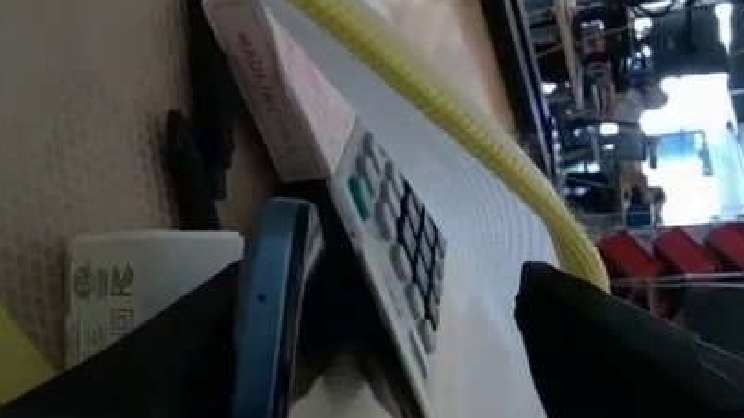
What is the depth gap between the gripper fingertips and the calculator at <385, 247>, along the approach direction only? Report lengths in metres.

0.100 m from the fingertips.

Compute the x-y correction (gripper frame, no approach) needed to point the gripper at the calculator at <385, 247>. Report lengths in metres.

Go 0.009 m to the right and 0.043 m down.

